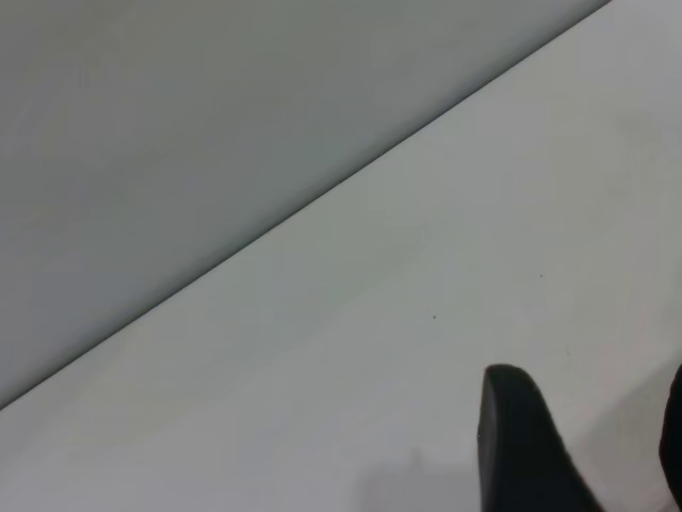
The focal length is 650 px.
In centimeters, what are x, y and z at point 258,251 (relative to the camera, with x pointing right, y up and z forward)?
(-6.7, 1.0, 48.9)

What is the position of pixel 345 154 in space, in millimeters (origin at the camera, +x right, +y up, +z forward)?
(-2, 83, 496)

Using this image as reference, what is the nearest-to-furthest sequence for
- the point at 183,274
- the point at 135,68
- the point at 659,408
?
the point at 135,68 → the point at 659,408 → the point at 183,274

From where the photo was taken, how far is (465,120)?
1.633 feet

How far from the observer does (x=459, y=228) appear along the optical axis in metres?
0.459

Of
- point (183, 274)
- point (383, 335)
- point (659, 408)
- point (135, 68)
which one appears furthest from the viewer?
point (183, 274)

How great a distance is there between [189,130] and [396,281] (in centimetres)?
16.9

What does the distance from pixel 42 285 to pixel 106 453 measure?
12.2cm

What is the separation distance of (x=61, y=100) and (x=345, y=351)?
0.228 meters

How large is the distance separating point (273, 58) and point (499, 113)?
0.620ft

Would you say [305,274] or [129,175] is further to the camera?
[305,274]

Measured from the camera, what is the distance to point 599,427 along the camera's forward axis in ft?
1.277

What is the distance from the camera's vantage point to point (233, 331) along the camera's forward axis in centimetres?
46.5

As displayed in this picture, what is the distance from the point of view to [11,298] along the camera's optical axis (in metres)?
0.420

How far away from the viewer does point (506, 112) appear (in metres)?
0.492

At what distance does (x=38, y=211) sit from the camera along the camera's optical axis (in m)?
0.381

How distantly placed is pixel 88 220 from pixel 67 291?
6.6cm

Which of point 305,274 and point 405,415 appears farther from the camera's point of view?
point 305,274

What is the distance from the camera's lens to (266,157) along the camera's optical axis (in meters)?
0.451

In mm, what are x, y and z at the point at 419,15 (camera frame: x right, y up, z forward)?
(47, 163, 430)

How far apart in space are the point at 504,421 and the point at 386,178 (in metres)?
0.399

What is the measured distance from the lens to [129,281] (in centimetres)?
46.9
